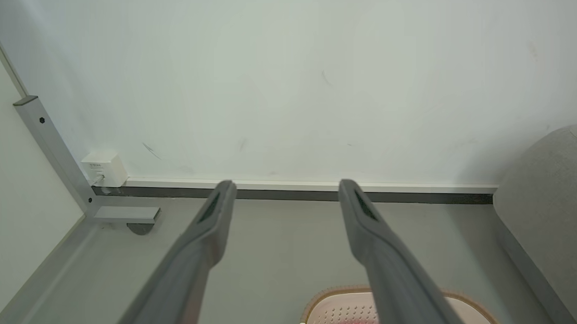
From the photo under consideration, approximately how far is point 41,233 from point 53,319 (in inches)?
7.39

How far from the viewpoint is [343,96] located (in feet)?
1.992

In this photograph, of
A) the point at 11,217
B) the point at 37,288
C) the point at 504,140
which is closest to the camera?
the point at 11,217

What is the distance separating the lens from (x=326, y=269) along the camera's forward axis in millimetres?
605

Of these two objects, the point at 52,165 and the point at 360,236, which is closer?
the point at 360,236

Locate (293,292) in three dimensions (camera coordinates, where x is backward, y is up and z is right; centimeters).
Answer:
(-55.8, -29.1, 1.1)

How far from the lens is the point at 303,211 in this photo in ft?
2.478

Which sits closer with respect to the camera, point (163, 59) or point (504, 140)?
point (163, 59)

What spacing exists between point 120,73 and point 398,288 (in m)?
0.722

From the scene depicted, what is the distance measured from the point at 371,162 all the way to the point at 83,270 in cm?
79.5

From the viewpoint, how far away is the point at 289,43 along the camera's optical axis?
1.786 ft

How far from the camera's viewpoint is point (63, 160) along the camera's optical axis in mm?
555

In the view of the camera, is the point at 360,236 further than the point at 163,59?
No

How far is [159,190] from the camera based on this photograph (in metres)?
0.784

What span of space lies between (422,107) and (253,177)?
481 millimetres

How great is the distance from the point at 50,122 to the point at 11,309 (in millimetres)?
388

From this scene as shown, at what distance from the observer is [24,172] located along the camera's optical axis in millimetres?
485

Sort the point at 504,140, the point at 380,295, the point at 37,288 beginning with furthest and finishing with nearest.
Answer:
the point at 504,140 → the point at 37,288 → the point at 380,295

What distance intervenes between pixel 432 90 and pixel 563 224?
13.83 inches

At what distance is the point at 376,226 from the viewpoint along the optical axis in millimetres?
82

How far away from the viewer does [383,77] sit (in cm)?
57.9

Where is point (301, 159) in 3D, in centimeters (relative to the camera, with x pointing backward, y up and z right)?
(-71.6, 0.5, 3.5)

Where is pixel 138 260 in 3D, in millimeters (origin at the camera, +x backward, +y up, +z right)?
(-619, -250, -381)
